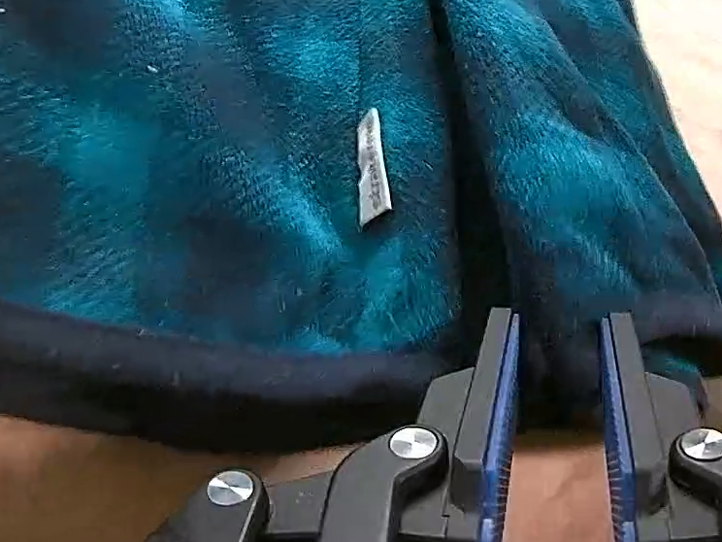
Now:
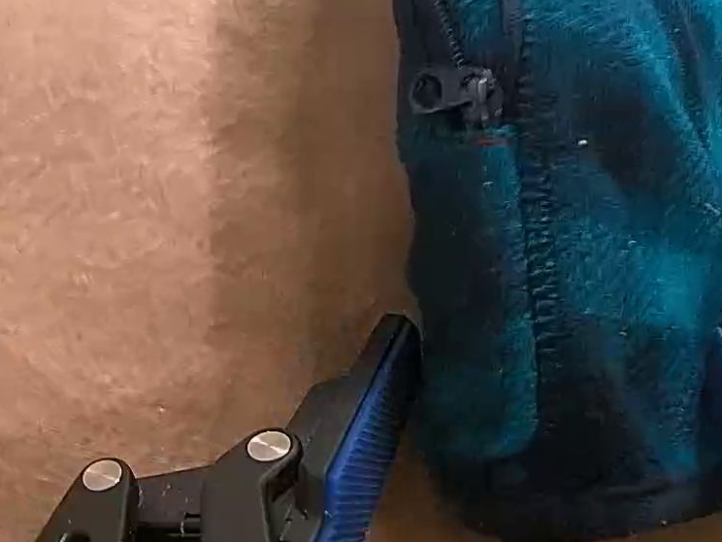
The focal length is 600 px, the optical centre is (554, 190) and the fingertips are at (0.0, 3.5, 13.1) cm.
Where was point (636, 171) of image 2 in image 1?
[60, 36]
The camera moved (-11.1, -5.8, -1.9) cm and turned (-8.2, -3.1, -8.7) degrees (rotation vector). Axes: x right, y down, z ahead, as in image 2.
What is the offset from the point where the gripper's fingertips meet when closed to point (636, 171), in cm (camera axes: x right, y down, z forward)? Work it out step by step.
Same point in image 1: (60, 36)
Lens distortion: too large to triangulate
Estimated depth: about 11.2 cm
Right of the camera = (x - centre x) * depth / focal length = (636 - 554) * 11.2 / 600 = 1.5 cm
Down from the camera = (y - centre y) * depth / focal length = (171 - 190) * 11.2 / 600 = -0.4 cm
From the fingertips = (right, down, depth) - fingertips = (1.5, -0.4, 11.2) - (0.0, 3.5, 13.1) = (1.5, -3.9, -1.9) cm
Between the fingers? no
